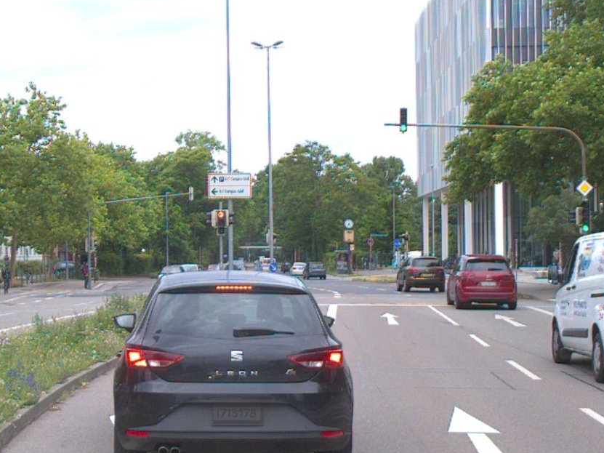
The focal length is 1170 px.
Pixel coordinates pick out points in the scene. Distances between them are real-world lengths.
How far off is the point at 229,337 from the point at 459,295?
2820 cm

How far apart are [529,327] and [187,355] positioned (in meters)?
20.8

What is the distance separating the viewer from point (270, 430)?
24.7 feet

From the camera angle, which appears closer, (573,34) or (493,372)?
(493,372)

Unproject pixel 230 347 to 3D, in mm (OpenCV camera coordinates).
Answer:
(-459, 740, 7528)

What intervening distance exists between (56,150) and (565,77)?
39.9m

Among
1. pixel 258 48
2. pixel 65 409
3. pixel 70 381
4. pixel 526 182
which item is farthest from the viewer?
pixel 258 48

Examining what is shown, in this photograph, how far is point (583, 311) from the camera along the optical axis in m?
16.9

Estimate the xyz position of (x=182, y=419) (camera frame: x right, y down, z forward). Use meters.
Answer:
(-0.76, 1.18, 7.46)

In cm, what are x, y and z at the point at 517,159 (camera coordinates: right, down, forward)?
(871, -258, 4835)

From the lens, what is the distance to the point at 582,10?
53812mm

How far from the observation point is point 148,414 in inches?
298

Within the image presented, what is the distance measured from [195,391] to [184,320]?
1.54 ft

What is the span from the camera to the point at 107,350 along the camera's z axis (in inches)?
699

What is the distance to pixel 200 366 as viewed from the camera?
7.50m

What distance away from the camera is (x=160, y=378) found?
745 cm

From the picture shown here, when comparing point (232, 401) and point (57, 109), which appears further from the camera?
point (57, 109)

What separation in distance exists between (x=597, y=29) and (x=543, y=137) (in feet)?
19.8

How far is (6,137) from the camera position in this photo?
75157 millimetres

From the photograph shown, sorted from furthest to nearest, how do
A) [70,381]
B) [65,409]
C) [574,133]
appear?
[574,133]
[70,381]
[65,409]

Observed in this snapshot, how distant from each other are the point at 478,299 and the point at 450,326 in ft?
25.7

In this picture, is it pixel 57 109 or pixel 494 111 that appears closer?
pixel 494 111

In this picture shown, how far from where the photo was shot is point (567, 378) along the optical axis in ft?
53.5
